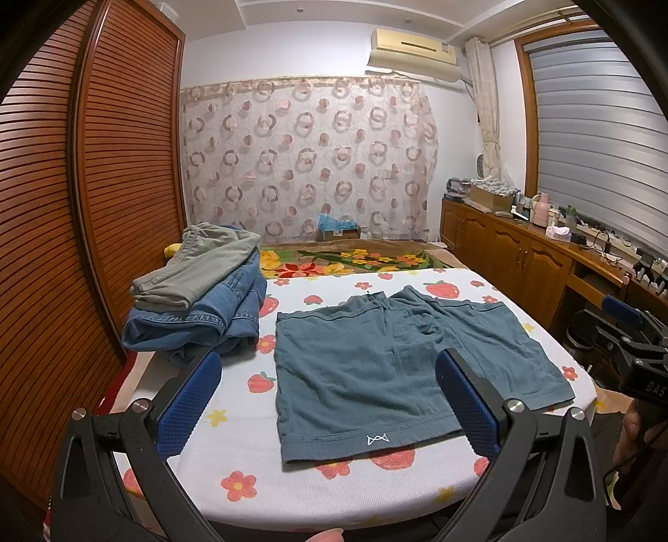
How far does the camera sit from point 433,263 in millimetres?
1385

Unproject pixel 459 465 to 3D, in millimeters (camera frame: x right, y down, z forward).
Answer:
(131, 183, 186)

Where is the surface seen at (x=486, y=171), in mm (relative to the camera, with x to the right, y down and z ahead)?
(1379, -957, 1809)

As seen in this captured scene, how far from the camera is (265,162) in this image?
6.709 ft

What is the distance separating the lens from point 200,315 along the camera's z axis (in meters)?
0.286

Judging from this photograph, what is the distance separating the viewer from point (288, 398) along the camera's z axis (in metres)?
0.272

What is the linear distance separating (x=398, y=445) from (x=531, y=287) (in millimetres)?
1563

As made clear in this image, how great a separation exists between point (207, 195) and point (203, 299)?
2202mm

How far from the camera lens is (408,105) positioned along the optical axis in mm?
1864

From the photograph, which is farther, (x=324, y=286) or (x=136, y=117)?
(x=136, y=117)

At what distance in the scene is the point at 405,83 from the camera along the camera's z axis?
176.9cm

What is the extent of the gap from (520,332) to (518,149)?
6.778 feet

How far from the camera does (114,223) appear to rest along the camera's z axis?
66.5 cm

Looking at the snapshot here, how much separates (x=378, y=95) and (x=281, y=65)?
0.920 metres

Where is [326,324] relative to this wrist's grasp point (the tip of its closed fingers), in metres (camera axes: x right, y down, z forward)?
(-0.002, 0.033, 0.273)

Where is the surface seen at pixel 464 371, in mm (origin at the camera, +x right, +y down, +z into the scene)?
(52, 34, 85)

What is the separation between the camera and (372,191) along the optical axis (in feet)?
7.220

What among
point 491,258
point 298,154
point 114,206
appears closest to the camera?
point 114,206

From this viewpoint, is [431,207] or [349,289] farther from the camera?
[431,207]

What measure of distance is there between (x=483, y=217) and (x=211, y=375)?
2.060 meters

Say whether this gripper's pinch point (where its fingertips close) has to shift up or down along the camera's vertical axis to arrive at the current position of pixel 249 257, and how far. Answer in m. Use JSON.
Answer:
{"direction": "up", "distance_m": 0.076}

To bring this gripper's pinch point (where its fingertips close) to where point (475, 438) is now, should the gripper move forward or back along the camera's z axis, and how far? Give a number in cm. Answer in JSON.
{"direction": "back", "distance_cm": 6.5}

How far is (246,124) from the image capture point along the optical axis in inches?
74.29

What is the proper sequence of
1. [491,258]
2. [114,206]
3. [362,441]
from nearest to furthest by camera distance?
[362,441], [114,206], [491,258]

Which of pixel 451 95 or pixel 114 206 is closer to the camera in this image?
pixel 114 206

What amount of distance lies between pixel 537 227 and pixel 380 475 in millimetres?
1875

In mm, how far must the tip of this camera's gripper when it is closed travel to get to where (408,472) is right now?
177
